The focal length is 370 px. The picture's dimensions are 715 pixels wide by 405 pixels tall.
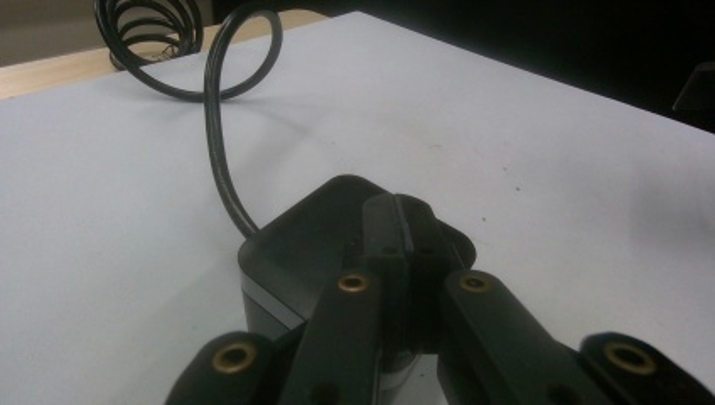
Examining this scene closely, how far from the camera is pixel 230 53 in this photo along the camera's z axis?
13.55 inches

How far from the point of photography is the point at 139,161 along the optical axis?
0.704 feet

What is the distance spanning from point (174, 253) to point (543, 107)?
0.34 m

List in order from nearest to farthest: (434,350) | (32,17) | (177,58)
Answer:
(434,350)
(177,58)
(32,17)

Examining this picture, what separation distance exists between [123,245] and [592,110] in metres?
0.41

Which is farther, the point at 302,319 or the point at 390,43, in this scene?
the point at 390,43

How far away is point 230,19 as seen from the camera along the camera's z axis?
0.18 meters

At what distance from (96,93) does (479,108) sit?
0.30m

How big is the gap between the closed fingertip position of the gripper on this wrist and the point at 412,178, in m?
0.13

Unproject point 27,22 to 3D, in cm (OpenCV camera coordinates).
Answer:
(-98.4, -53.7, 108.7)

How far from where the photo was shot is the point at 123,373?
0.13 metres

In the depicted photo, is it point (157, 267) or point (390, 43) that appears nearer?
point (157, 267)

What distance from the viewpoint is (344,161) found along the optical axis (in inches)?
9.58

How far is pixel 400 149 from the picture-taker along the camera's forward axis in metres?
0.26

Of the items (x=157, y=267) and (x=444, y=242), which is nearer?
(x=444, y=242)

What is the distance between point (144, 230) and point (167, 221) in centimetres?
1.1

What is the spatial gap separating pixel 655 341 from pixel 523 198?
10.2 cm

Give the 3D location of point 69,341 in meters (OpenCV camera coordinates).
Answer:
(-0.108, 0.052, 0.136)

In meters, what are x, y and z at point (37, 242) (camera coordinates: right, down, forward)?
(-0.146, 0.018, 0.166)

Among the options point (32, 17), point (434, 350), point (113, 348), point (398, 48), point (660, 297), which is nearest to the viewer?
point (434, 350)

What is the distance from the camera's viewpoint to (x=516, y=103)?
0.35 m

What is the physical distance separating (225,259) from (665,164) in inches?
13.77

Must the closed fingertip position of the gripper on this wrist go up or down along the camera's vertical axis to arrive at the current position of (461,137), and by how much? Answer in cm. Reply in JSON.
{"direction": "up", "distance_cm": 5.9}

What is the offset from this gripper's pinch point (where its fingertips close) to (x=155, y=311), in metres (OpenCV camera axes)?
(-0.092, 0.037, 0.036)

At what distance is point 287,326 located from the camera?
10.4 cm

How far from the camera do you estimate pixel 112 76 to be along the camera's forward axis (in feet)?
0.92

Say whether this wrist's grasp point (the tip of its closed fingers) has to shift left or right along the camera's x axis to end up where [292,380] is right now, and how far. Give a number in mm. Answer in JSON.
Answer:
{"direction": "left", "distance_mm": 18}
